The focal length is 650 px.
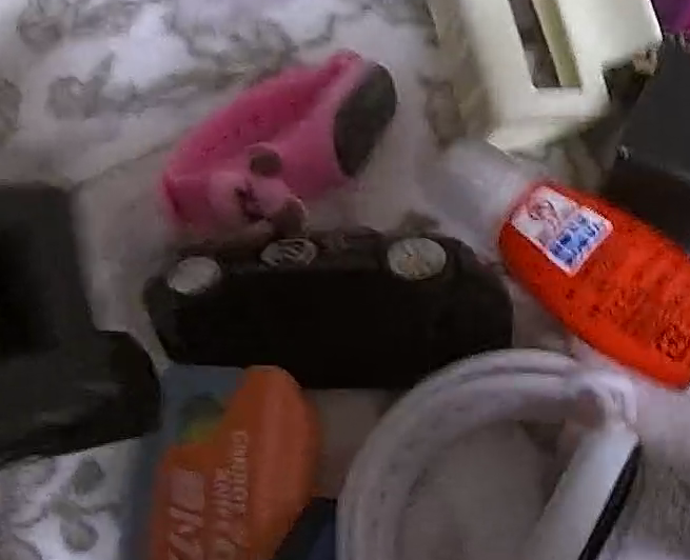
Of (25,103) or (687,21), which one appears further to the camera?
(25,103)

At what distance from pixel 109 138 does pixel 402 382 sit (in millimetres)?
129

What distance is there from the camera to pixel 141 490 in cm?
12.5

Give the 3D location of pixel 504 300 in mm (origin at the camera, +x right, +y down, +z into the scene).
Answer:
(29, 4, 118)

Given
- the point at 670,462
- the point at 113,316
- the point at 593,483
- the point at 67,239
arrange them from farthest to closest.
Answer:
the point at 113,316 → the point at 670,462 → the point at 593,483 → the point at 67,239

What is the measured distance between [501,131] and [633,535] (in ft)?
0.30

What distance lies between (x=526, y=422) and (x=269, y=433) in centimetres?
5.2

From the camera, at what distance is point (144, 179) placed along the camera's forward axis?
184mm

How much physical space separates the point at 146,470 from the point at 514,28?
0.404 feet

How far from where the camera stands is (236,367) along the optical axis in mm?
128

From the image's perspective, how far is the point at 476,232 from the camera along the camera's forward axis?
151 millimetres

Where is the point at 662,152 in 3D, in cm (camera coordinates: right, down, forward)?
(6.2, -2.7, 11.8)

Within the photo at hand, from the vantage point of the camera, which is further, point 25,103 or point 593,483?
point 25,103

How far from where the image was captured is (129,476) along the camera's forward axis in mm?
143

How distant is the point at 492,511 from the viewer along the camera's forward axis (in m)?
0.12

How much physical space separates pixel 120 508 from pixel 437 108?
0.425 ft

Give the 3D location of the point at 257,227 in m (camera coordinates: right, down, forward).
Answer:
(-0.018, -0.011, 0.133)

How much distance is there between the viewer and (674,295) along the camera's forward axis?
4.43 inches

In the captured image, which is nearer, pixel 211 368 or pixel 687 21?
pixel 211 368

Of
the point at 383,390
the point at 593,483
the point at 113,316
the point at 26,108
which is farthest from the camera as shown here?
the point at 26,108

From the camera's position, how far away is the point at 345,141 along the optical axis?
0.14 metres

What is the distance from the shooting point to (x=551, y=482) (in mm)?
120
